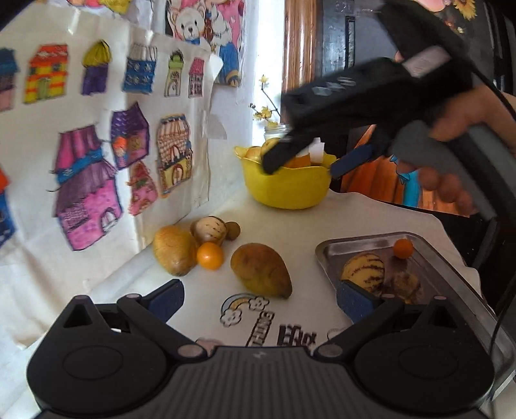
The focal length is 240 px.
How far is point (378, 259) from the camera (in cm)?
23.9
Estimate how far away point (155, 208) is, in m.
0.274
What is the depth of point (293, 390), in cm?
4.5
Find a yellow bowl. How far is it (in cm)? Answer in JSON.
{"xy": [300, 188], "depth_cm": 40.5}
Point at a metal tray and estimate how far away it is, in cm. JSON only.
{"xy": [438, 277], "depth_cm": 27.3}
